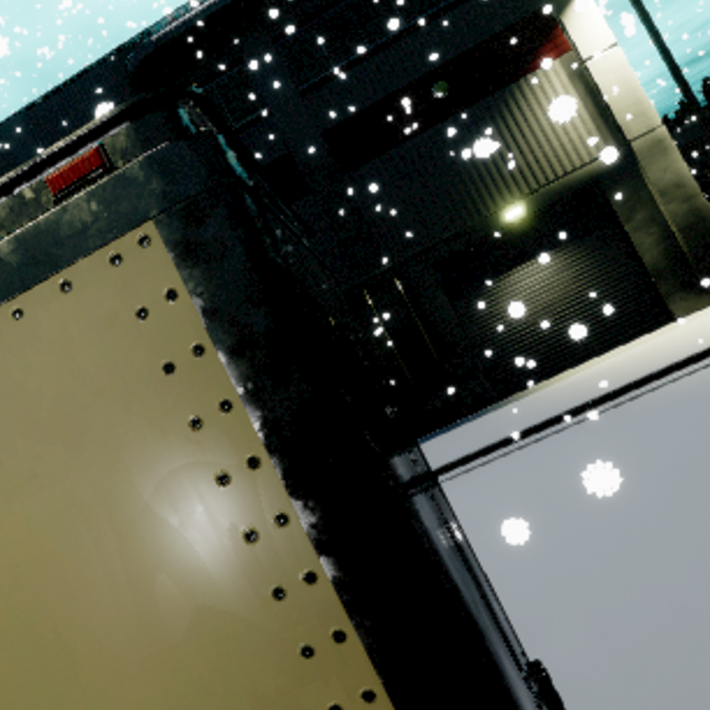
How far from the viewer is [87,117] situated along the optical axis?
22.7 metres

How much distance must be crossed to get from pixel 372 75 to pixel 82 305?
22430mm

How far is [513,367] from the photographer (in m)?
22.8

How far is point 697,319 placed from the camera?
20.9 m

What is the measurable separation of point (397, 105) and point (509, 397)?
9025 millimetres

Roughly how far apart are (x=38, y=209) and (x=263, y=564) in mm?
851

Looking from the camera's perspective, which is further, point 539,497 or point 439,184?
point 439,184

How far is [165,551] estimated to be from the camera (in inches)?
55.9

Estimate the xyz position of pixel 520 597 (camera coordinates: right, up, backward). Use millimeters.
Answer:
(1824, -2808, -9130)

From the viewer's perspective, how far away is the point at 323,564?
1.41 metres

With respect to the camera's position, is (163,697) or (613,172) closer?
(163,697)

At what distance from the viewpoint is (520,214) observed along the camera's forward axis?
22.3 meters

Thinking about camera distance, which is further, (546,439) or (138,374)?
(546,439)

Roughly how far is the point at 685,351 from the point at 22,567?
17726mm

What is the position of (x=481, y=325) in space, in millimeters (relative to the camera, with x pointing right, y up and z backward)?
(3465, 849, -22761)

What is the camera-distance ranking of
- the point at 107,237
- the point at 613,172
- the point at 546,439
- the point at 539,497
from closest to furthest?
1. the point at 107,237
2. the point at 539,497
3. the point at 546,439
4. the point at 613,172

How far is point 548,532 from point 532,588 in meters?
1.73

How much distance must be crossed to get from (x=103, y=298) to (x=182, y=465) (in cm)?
37

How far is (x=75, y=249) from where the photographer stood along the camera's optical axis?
140 centimetres

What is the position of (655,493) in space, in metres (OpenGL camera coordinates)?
(3.79, -1.80, -10.65)

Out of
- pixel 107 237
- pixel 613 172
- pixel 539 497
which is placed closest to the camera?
pixel 107 237

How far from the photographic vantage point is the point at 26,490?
4.69 ft

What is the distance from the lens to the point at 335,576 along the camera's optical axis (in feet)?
4.61
